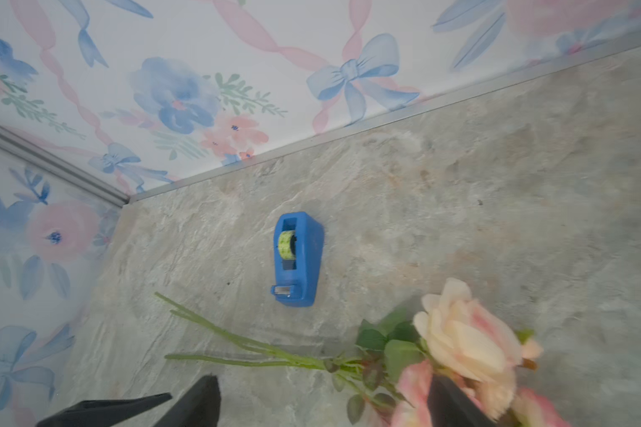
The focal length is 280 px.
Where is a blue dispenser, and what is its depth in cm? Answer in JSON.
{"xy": [296, 272], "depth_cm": 38.2}
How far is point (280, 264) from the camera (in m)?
0.40
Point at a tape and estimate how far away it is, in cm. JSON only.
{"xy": [288, 235], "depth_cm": 37.7}
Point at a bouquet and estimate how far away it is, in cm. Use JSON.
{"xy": [456, 342], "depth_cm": 21.7}
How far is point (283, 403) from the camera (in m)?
0.35
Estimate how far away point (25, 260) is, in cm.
58.6
